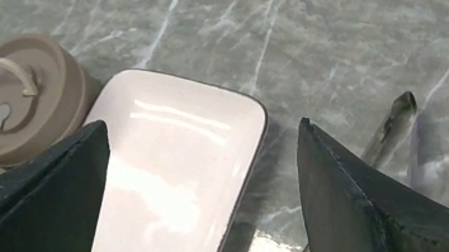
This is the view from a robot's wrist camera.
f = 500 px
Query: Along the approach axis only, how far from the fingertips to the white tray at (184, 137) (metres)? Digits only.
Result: 0.14
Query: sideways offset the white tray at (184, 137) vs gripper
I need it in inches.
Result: left 1
